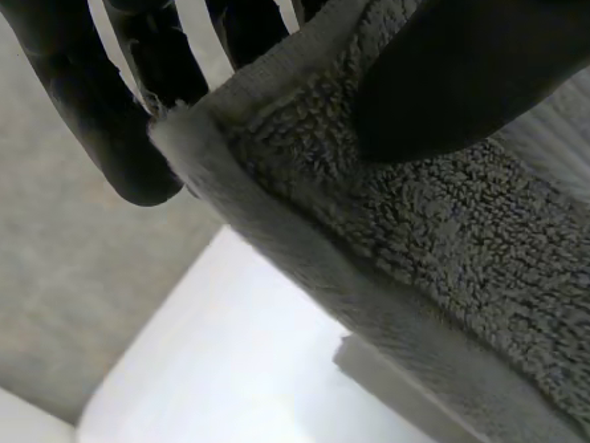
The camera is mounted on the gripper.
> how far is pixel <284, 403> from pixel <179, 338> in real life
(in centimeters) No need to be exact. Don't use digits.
twenty-five centimetres
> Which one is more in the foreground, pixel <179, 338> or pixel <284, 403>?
pixel <284, 403>
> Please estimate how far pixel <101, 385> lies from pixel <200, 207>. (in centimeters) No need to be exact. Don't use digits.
twenty-six centimetres
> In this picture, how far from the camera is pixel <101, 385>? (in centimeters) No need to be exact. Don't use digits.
sixty-eight centimetres
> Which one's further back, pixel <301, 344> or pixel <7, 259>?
pixel <7, 259>
